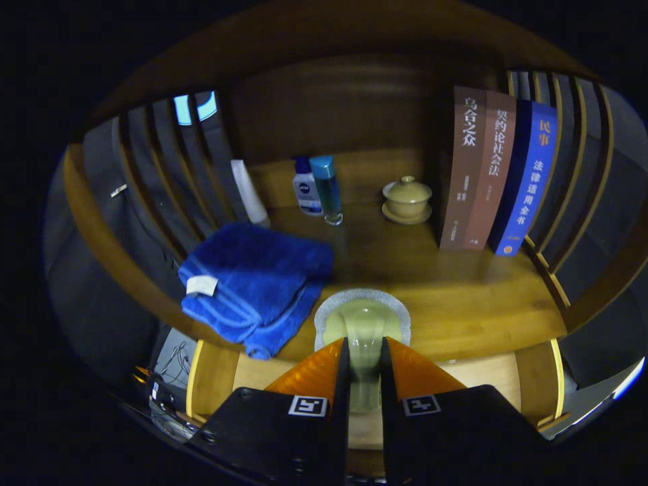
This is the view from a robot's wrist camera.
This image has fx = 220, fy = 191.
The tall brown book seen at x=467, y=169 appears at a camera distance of 20.2 centimetres.
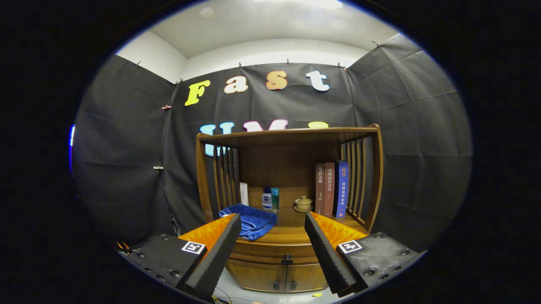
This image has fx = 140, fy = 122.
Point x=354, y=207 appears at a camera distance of 44.6 centimetres.
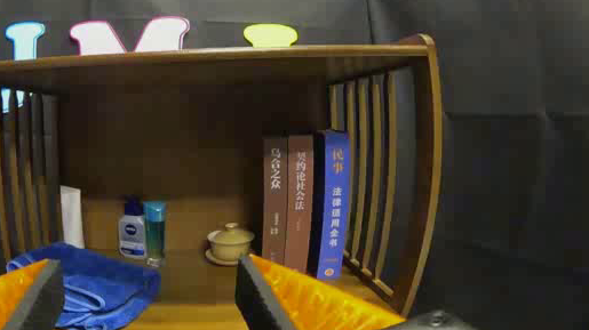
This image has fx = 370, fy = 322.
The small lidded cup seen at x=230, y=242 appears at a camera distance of 62.5 centimetres.
